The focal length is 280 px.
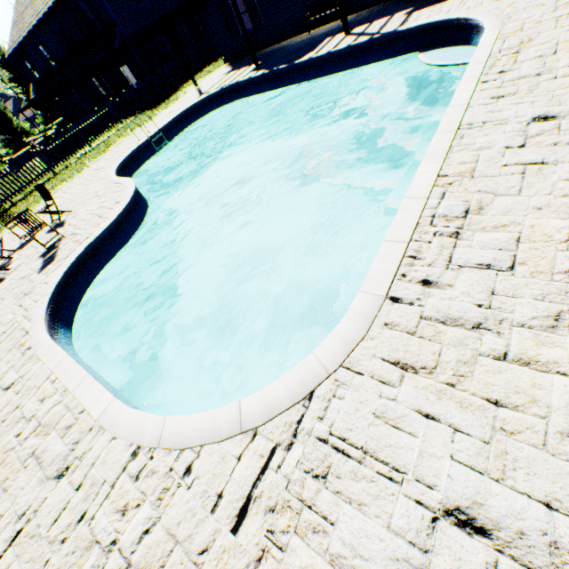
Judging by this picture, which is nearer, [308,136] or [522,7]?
[522,7]

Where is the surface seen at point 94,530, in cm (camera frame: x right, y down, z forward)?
(-180, 233, 269)

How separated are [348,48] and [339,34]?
2880mm

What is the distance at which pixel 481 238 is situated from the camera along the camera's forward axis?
3.13 m

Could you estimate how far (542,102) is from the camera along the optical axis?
4203 mm

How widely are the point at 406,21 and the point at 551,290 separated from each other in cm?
1118

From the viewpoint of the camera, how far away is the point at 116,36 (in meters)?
19.8

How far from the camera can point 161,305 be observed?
8.81 m

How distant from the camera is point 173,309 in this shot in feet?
27.7

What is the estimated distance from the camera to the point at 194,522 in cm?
242

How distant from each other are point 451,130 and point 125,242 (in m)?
8.09

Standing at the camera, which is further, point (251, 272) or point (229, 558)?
point (251, 272)

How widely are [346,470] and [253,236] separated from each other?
7.81 m

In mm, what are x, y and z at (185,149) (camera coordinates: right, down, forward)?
(-4973, -6758, 14273)

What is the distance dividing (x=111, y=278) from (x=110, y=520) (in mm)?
6490

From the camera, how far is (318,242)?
7949 millimetres

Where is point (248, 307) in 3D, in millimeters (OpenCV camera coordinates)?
(-933, 587, 7371)

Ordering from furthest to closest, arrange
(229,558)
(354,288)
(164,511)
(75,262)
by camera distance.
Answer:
(75,262) → (354,288) → (164,511) → (229,558)

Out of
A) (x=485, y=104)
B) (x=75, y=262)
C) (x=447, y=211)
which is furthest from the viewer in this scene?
(x=75, y=262)

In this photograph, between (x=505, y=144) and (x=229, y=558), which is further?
(x=505, y=144)

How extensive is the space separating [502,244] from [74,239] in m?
9.65

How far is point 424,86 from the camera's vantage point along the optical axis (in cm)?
807

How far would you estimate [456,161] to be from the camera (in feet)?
13.4
